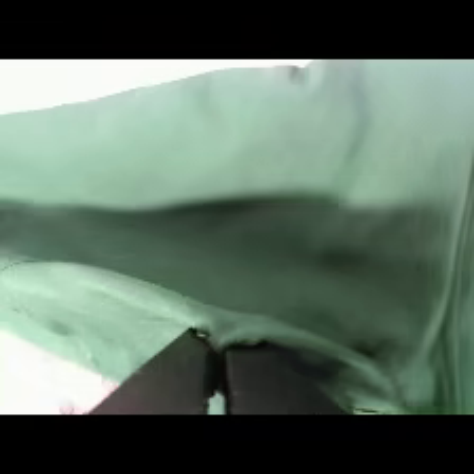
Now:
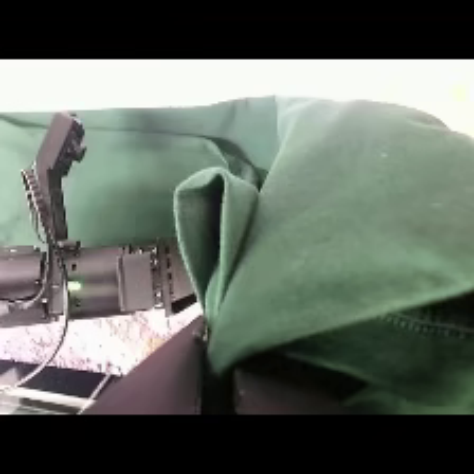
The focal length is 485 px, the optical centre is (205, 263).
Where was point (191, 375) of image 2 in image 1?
on the gripper
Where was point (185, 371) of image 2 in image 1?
on the gripper
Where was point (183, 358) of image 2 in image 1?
on the gripper
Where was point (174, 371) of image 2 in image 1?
on the gripper
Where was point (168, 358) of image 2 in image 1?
on the gripper
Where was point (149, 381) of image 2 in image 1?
on the gripper
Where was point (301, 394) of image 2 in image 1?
on the gripper
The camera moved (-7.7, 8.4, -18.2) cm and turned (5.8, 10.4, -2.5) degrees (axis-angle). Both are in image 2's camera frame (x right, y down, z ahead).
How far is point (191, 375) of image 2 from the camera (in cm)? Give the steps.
Match in image 1: it moves with the camera, so can't triangulate
Depth by eye ≈ 11.8 cm
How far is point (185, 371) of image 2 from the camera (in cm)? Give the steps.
Match in image 1: it moves with the camera, so can't triangulate
Depth by eye ≈ 11.9 cm
